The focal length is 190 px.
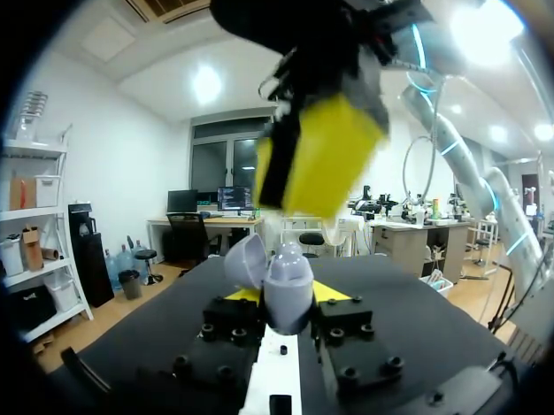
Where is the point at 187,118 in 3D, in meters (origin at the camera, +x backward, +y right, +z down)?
(-2.832, -1.653, -1.627)

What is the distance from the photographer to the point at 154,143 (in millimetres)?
2351

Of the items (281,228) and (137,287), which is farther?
(281,228)

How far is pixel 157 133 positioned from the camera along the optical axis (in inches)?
93.32

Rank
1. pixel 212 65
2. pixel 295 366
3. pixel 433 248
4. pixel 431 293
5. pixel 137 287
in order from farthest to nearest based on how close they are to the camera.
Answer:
pixel 212 65 > pixel 137 287 > pixel 433 248 > pixel 431 293 > pixel 295 366

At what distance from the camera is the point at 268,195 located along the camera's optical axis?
0.090 m

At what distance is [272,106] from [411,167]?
8.329ft

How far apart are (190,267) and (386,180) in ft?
10.556

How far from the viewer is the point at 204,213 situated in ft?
8.018

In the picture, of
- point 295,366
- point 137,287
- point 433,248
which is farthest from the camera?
point 137,287

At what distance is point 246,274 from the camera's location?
0.263 ft

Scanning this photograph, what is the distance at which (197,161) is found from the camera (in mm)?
3148

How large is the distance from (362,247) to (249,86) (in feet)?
8.649

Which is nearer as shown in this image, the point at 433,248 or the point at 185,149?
the point at 433,248

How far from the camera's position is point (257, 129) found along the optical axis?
2.997m

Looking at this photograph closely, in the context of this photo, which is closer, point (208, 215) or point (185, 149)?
point (208, 215)

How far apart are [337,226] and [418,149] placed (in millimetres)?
2541

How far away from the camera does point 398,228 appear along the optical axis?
3.952 ft

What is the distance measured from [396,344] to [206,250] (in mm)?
1832

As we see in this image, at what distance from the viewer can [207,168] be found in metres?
3.126

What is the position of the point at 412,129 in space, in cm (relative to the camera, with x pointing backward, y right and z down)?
(-235.5, 229.7, -136.3)

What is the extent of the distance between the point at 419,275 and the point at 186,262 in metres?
3.024

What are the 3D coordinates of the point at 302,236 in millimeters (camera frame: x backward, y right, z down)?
(-2054, 281, 327)
